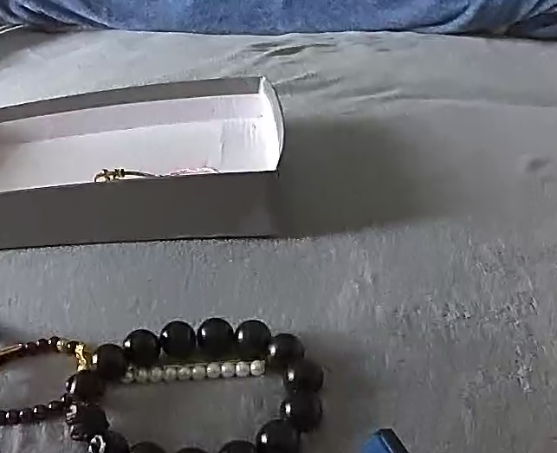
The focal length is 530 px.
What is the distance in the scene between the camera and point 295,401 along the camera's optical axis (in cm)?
16.9

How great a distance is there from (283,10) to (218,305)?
2.734ft

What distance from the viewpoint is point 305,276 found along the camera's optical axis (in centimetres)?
24.6

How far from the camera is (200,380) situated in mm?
189

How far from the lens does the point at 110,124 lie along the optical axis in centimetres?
42.4

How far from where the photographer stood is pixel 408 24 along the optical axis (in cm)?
90.5

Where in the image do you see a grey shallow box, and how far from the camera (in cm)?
(62, 216), 26.2 cm

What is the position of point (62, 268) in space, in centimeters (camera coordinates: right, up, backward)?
(-10.9, -2.0, -25.5)

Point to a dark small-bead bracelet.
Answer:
[2,403]

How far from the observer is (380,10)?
0.910 meters

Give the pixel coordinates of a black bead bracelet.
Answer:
[197,403]

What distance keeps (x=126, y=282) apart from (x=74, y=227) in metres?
0.049

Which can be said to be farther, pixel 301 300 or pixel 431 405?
pixel 301 300

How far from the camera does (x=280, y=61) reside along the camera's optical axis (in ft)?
2.029

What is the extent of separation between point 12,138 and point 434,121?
1.198 ft

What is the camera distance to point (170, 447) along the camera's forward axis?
161 millimetres

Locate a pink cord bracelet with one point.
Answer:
(175,173)

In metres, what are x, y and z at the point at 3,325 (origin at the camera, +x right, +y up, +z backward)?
(-0.124, -0.043, -0.216)

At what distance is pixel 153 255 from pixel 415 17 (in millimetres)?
812

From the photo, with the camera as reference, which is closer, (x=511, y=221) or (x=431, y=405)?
(x=431, y=405)

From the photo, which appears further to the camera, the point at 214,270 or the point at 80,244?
the point at 80,244
